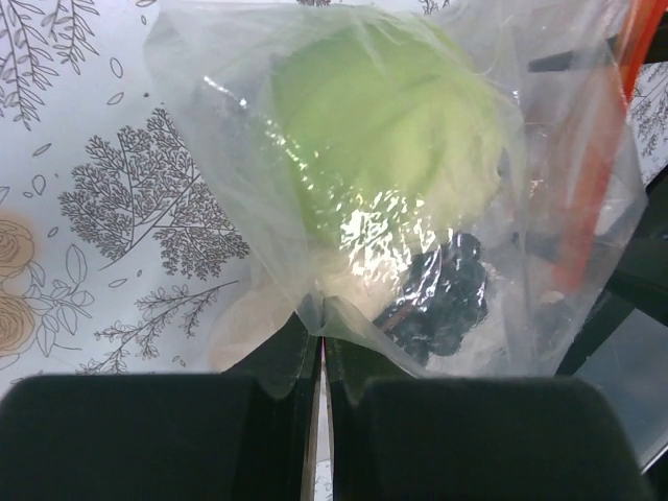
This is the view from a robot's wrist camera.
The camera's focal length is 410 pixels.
Query: Determine whether the point at (x=74, y=401) is located at a distance greater than 20 mm from the camera. (Y/N)
Result: Y
Query: Depth estimate for the point at (x=53, y=364), please. Answer in mm.
Result: 209 mm
Query: Find the distance between the point at (x=535, y=22) and the camera. Answer in mm.
Result: 242 mm
Query: Please report the distance between the lens and the point at (x=654, y=366). Answer in mm.
Result: 510 mm
Query: Estimate how far from the lens the point at (x=528, y=68) is. Answer in mm.
Result: 252 mm
Query: The point at (x=140, y=205): more than 400 mm from the lens or not? (Y/N)
Result: N
